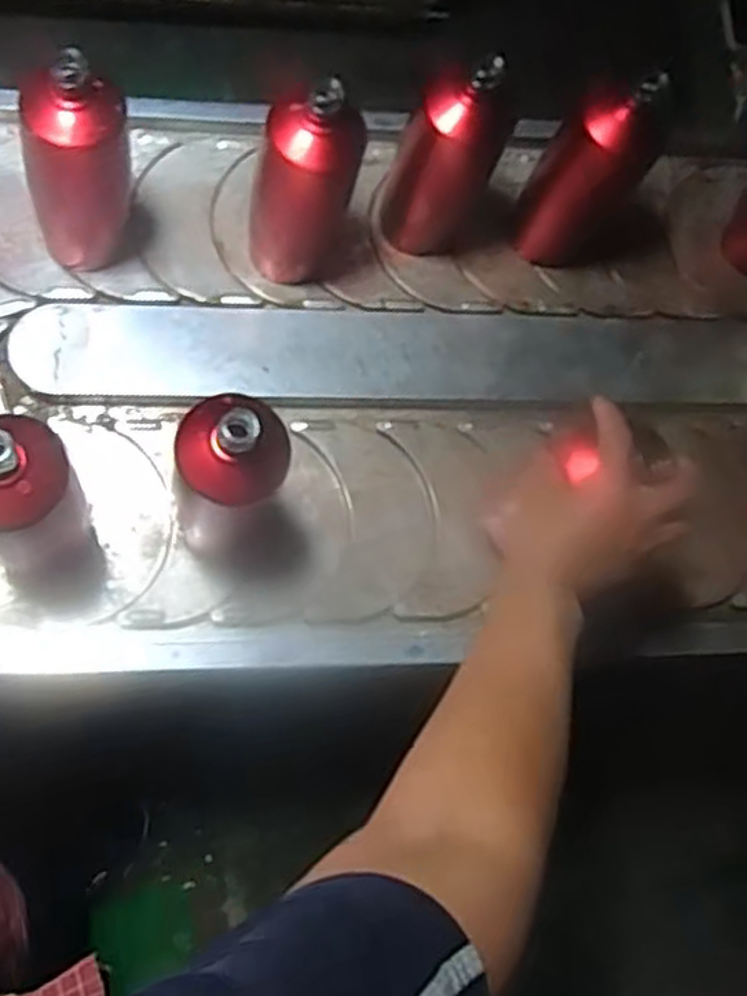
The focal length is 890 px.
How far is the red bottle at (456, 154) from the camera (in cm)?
79.0
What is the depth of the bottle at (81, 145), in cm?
73.4
